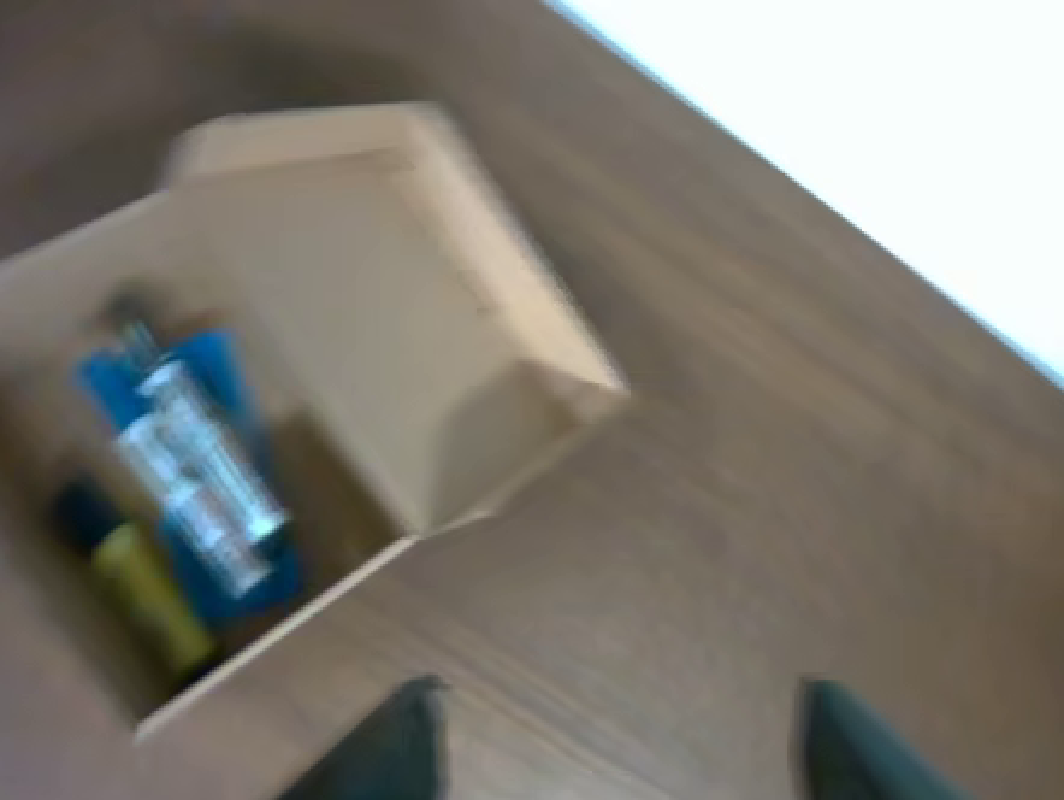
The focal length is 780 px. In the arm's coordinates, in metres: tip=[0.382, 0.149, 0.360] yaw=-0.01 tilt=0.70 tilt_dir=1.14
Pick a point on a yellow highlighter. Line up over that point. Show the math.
Yellow highlighter: pixel (104, 533)
Going straight down, the gripper lands at: (414, 616)
Error right in the image ≈ -0.153 m
Error up in the image ≈ 0.040 m
Image right, in the arm's axes = (cos(yaw), sin(yaw)) = (cos(-0.01), sin(-0.01)) = (1.000, -0.010)
Image up, in the arm's axes = (-sin(yaw), cos(yaw)) = (0.010, 1.000)
Move = error right × image right + error up × image up = -0.153 × (1.000, -0.010) + 0.040 × (0.010, 1.000) = (-0.153, 0.042) m
Target = tip + move = (0.382, 0.149) + (-0.153, 0.042) = (0.229, 0.191) m
Length of the move = √((-0.153)² + 0.042²) = 0.159 m
Lined up already (within 0.02 m)? 0.159 ≥ 0.02, so no
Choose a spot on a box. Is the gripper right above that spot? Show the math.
Box: pixel (323, 237)
Going straight down, the gripper lands at: (414, 616)
Error right in the image ≈ -0.060 m
Error up in the image ≈ 0.189 m
Image right, in the arm's axes = (cos(yaw), sin(yaw)) = (cos(-0.01), sin(-0.01)) = (1.000, -0.010)
Image up, in the arm's axes = (-sin(yaw), cos(yaw)) = (0.010, 1.000)
Move = error right × image right + error up × image up = -0.060 × (1.000, -0.010) + 0.189 × (0.010, 1.000) = (-0.058, 0.190) m
Target = tip + move = (0.382, 0.149) + (-0.058, 0.190) = (0.324, 0.339) m
Length of the move = √((-0.058)² + 0.190²) = 0.199 m
Lined up (within 0.02 m)? 0.199 ≥ 0.02, so no
